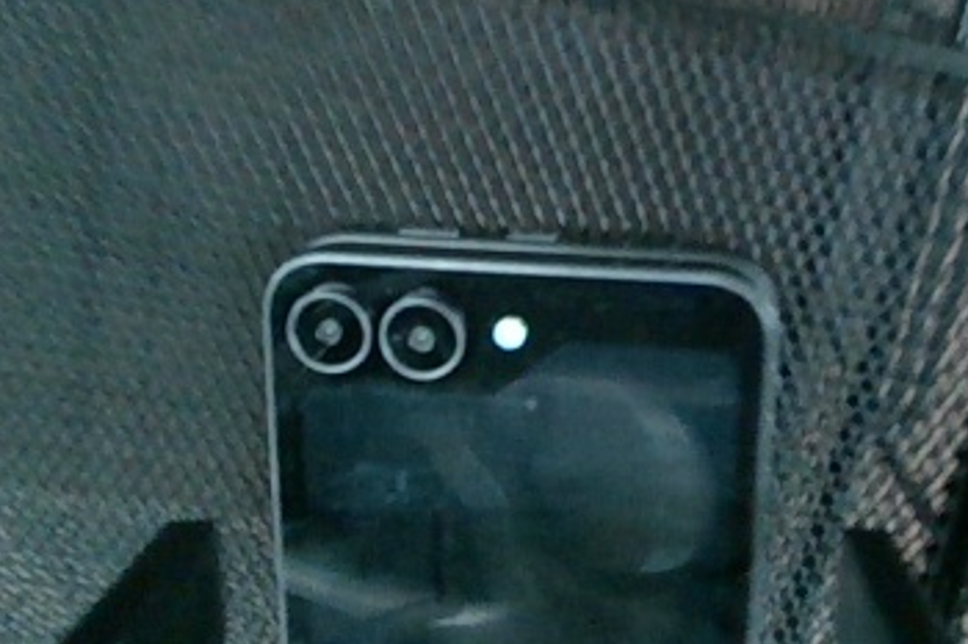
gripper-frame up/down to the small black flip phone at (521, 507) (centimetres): up: 0.9
